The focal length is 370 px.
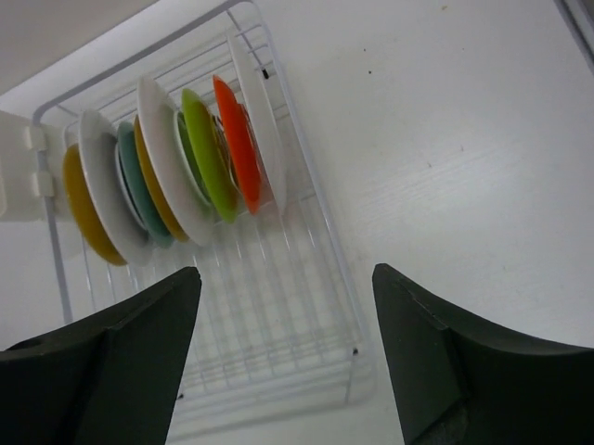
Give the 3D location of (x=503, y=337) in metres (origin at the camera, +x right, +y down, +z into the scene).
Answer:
(0.042, 0.023, 0.074)

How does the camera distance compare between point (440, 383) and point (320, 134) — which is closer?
point (440, 383)

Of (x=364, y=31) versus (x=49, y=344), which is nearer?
(x=49, y=344)

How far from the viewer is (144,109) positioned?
1.039 ft

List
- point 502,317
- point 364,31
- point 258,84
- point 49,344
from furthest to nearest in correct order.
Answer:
1. point 364,31
2. point 502,317
3. point 258,84
4. point 49,344

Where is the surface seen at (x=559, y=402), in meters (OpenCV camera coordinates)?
(0.034, 0.023, 0.048)

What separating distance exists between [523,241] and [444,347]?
0.353 meters

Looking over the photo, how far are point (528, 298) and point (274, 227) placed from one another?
282mm

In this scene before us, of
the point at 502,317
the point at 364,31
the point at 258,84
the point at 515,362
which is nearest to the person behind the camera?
the point at 515,362

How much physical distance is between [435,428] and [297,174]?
38.1cm

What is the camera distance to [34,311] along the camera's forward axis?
542mm

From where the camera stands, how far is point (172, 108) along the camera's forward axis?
1.140 feet

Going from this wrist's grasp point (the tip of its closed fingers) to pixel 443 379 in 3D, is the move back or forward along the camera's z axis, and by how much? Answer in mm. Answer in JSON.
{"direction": "back", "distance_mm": 71}

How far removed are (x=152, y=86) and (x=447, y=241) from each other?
33.4 cm

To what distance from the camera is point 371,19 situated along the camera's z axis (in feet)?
1.448

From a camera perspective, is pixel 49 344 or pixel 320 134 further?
pixel 320 134

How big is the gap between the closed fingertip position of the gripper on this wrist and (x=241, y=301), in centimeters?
31.8

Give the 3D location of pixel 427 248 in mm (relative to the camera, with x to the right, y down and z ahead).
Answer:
(139, 26, 395)

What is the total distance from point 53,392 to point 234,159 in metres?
0.298

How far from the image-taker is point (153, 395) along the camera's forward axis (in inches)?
4.03

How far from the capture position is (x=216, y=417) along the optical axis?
445mm

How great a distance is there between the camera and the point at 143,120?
1.027 feet

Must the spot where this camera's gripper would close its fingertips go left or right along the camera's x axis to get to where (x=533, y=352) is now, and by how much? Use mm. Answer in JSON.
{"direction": "right", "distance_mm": 43}

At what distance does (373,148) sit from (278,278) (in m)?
0.189

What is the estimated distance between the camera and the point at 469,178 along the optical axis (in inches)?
15.37

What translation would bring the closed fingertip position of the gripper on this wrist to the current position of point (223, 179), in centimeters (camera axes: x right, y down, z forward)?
(-6.6, -6.2, 19.7)

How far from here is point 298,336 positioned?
426 millimetres
